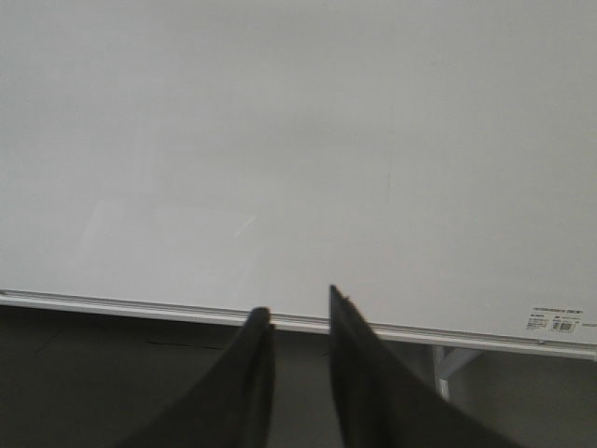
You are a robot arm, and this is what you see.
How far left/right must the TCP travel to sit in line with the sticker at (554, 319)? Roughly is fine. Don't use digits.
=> Right twenty-three centimetres.
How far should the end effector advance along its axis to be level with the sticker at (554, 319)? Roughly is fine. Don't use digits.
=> Twenty-five centimetres.
